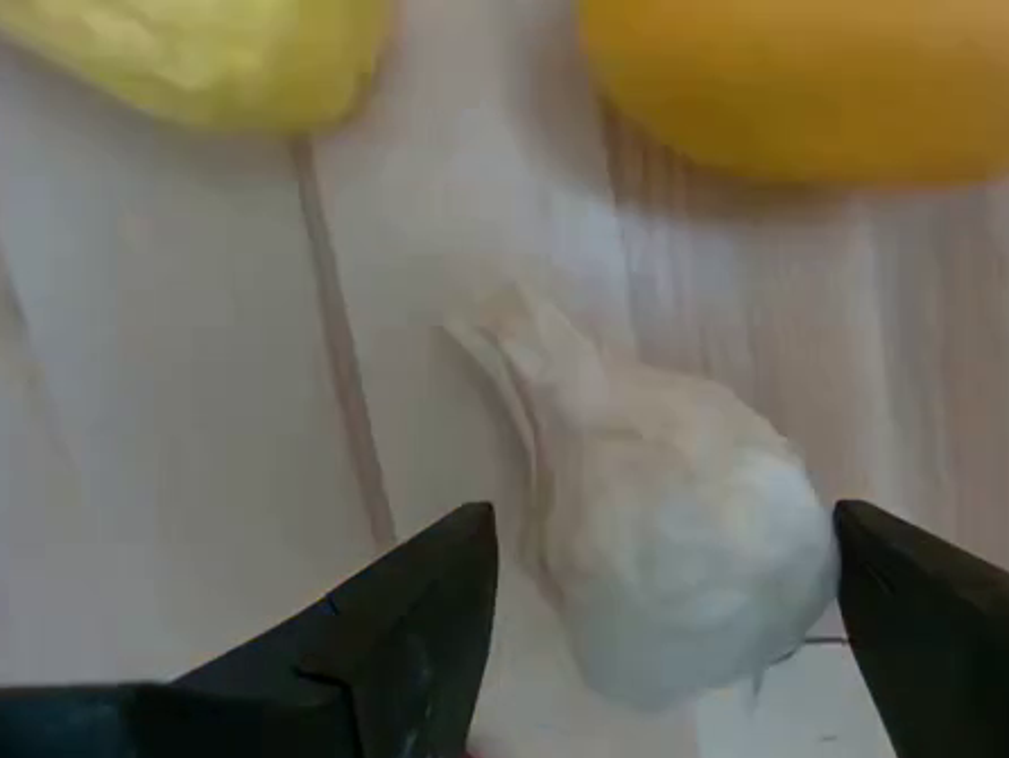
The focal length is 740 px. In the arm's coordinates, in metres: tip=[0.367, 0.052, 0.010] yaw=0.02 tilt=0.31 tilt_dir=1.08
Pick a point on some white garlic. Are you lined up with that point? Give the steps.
White garlic: pixel (670, 532)
Going straight down, the gripper lands at: (669, 536)
Offset right in the image: about -0.004 m
Offset up in the image: about 0.004 m
Image right, in the arm's axes = (cos(yaw), sin(yaw)) = (cos(0.02), sin(0.02)) = (1.000, 0.020)
Image up, in the arm's axes = (-sin(yaw), cos(yaw)) = (-0.020, 1.000)
Move = offset right * image right + offset up * image up = -0.004 * (1.000, 0.020) + 0.004 * (-0.020, 1.000) = (-0.004, 0.004) m
Target = tip + move = (0.367, 0.052) + (-0.004, 0.004) = (0.363, 0.056) m
Distance to move = sqrt((-0.004)^2 + 0.004^2) = 0.006 m
Lined up (within 0.02 m)? 0.006 < 0.02, so yes
